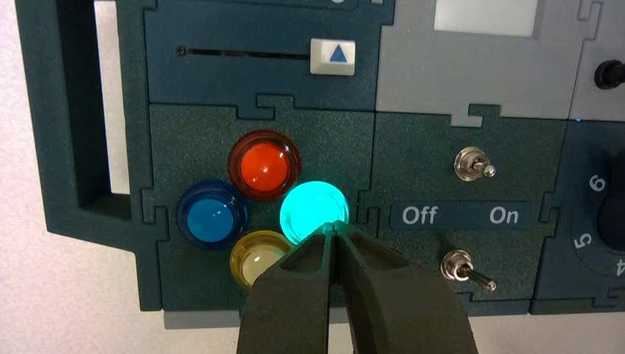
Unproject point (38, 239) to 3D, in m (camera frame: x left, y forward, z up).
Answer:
(0.194, 0.225, -0.044)

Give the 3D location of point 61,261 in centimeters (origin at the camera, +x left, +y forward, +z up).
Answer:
(18.2, 23.0, -6.1)

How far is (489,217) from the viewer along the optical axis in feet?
0.536

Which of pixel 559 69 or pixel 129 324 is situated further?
pixel 129 324

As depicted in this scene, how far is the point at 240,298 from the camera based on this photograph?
15.8 centimetres

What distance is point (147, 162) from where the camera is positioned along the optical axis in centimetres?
13.9

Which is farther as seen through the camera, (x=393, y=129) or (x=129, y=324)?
(x=129, y=324)

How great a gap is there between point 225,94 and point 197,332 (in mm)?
205

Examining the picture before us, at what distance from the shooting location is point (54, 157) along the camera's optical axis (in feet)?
0.443

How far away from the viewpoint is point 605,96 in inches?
6.18

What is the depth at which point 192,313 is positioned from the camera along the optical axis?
157 millimetres

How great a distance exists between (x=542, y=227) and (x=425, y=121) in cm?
9.0

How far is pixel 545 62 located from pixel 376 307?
0.149 meters

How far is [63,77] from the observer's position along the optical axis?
130 mm

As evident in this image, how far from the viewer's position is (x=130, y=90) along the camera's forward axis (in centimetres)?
13.3

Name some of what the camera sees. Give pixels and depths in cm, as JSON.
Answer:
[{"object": "slider", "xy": [332, 56], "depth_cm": 12.5}, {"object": "green button", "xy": [312, 210], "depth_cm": 14.5}]

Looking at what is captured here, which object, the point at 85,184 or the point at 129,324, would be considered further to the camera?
the point at 129,324

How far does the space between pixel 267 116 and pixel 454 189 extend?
0.098m
